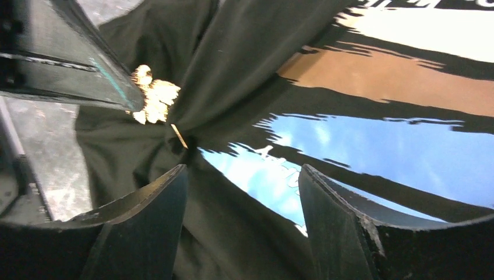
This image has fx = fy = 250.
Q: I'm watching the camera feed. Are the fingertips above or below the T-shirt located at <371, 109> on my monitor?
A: below
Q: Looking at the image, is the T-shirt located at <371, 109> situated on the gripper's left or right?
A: right
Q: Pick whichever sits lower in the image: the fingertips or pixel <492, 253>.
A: pixel <492, 253>
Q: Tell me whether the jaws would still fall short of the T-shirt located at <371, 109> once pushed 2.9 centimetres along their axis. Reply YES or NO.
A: YES
